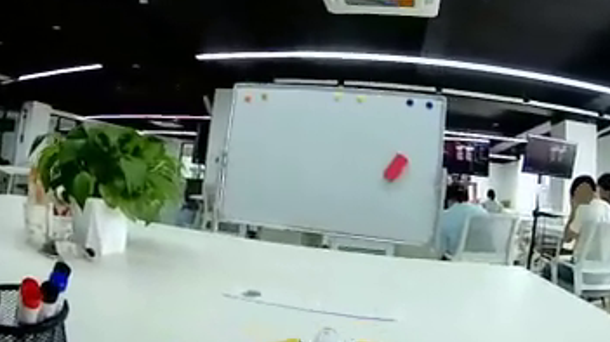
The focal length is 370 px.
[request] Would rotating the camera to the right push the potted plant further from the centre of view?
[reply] yes
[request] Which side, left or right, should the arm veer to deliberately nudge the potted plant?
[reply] left
